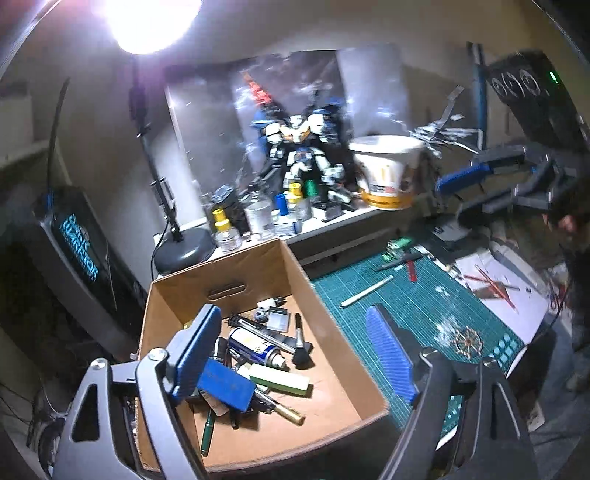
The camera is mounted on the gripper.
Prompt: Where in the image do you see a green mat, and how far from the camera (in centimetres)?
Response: x=412, y=306, 42 centimetres

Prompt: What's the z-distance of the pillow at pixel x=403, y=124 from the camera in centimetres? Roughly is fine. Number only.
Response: no pillow in this image

